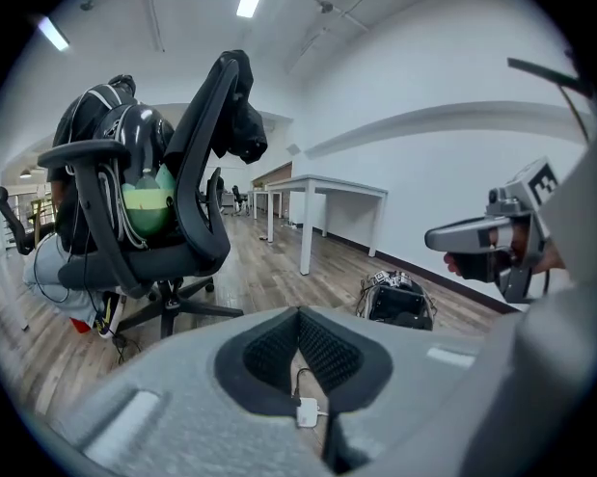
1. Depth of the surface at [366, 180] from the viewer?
159.5 cm.
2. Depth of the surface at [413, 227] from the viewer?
117.3 cm.
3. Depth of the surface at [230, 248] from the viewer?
55.5 cm.
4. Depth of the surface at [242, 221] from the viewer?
339.0 cm.
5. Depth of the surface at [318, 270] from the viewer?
125.1 cm.
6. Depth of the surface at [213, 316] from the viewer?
64.3 cm.
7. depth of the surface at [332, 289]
98.0 cm.
